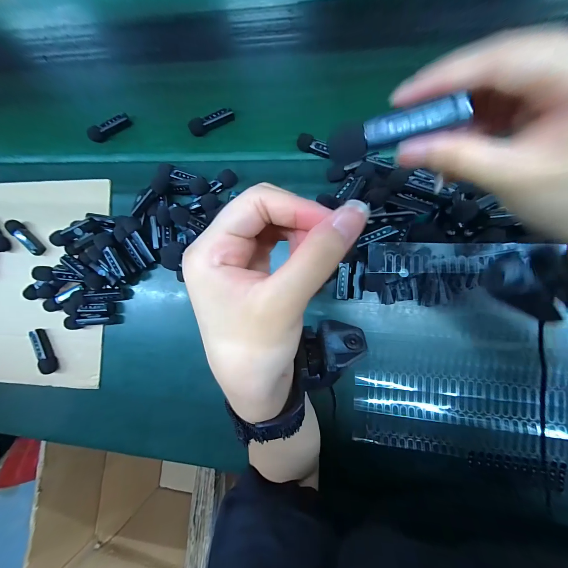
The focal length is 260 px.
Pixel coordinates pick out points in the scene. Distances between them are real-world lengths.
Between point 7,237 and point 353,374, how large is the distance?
54.1cm

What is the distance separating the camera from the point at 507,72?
0.099m

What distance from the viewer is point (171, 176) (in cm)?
35.1

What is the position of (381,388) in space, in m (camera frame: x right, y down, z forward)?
(0.116, 0.124, 0.312)

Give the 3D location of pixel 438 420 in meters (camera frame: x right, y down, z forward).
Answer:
(0.175, 0.155, 0.298)

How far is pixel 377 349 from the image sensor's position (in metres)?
0.310

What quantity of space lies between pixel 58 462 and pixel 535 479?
0.730m

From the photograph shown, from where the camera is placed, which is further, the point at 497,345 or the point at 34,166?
the point at 34,166

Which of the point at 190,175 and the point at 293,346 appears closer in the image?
the point at 293,346

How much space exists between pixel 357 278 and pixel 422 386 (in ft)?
0.481

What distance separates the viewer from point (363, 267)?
12.13 inches

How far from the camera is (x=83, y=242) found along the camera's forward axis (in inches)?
14.11

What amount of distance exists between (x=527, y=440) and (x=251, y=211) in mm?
386

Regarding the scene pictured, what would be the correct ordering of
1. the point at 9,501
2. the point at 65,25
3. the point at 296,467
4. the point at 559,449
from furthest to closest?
the point at 9,501
the point at 65,25
the point at 559,449
the point at 296,467

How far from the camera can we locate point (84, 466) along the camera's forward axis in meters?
0.552

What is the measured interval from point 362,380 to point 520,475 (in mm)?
185

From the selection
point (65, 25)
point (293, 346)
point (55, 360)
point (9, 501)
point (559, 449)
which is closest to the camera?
point (293, 346)

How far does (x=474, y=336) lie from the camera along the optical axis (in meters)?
0.293

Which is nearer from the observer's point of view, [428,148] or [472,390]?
[428,148]

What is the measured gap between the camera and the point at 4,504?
117.4 cm

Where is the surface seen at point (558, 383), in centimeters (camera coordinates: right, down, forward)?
(29.8, 10.8, 28.5)

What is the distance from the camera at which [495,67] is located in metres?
0.100

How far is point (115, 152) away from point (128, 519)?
0.901 m
